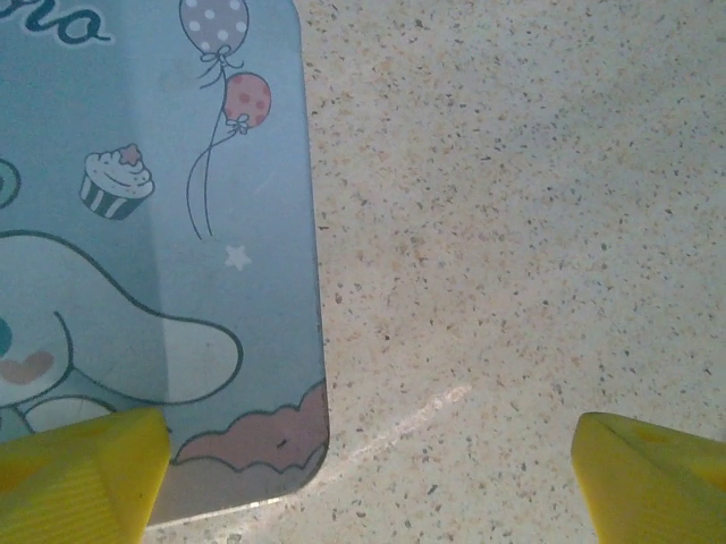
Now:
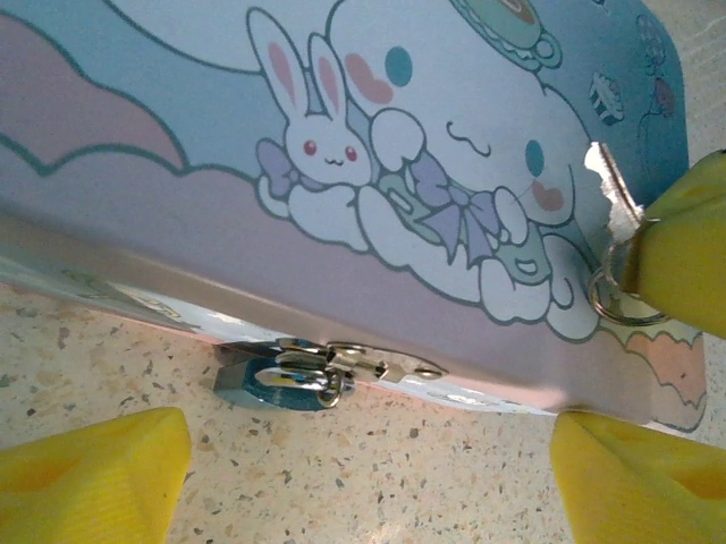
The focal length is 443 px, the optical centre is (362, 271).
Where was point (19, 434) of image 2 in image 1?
out of view
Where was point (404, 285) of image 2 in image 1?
out of view
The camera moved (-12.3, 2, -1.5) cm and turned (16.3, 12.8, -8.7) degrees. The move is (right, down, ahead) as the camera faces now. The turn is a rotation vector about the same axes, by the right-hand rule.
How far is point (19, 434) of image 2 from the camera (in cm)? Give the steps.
In image 1: out of view, so can't triangulate
Estimated depth ≈ 9.6 cm
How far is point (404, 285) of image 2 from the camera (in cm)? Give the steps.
In image 1: out of view, so can't triangulate
Estimated depth ≈ 6.5 cm
